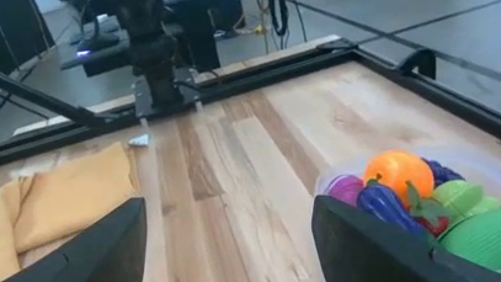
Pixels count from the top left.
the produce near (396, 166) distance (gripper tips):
0.27 metres
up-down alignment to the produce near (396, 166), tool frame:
down by 0.08 metres
